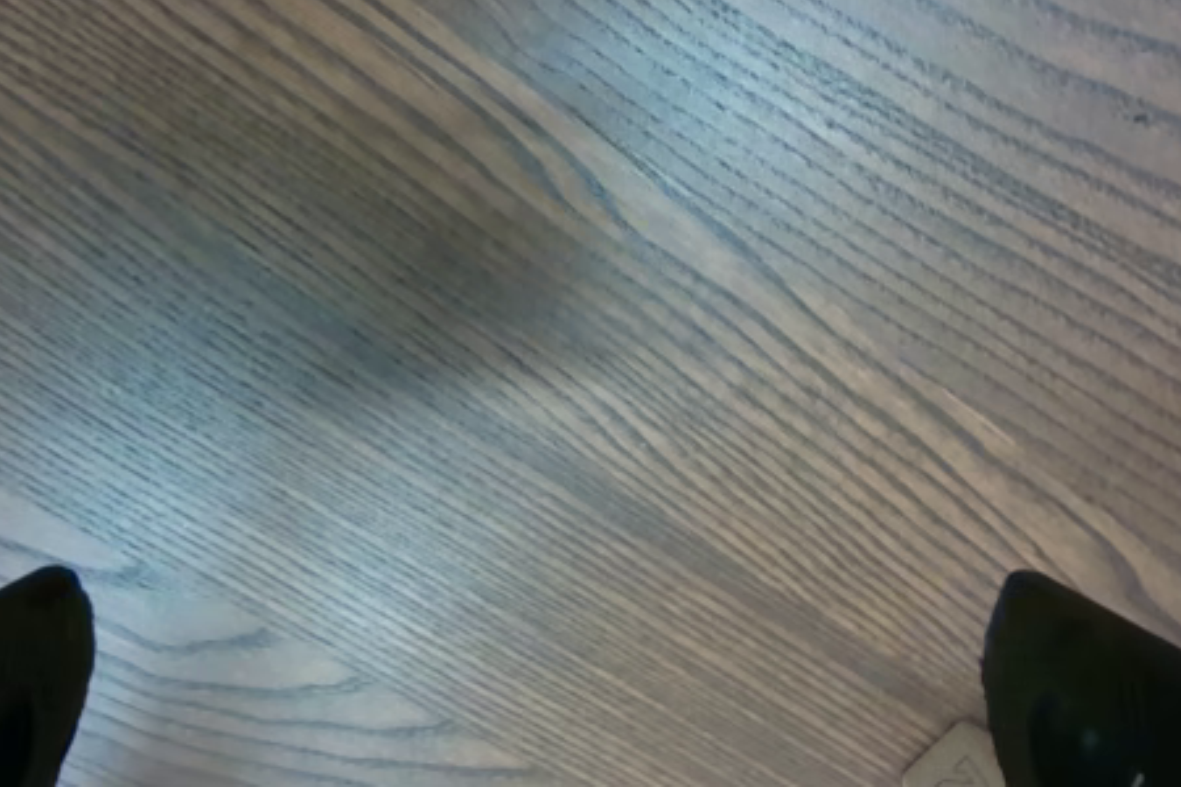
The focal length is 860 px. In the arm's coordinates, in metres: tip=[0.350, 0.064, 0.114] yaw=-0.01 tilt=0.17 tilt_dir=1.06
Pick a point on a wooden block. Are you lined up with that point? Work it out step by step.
Wooden block: pixel (961, 746)
Spot straight below the gripper: (483, 304)
Offset right in the picture ≈ 0.151 m
Offset up in the picture ≈ -0.151 m
Picture right, in the arm's axes = (cos(yaw), sin(yaw)) = (cos(-0.01), sin(-0.01)) = (1.000, -0.010)
Picture up, in the arm's axes = (-sin(yaw), cos(yaw)) = (0.010, 1.000)
Move = offset right · picture right + offset up · picture up = 0.151 · (1.000, -0.010) + (-0.151) · (0.010, 1.000) = (0.149, -0.153) m
Goal = tip + move = (0.350, 0.064) + (0.149, -0.153) = (0.499, -0.089) m
Distance to move = √(0.149² + (-0.153)²) = 0.214 m
Lined up (within 0.02 m)? 0.214 ≥ 0.02, so no
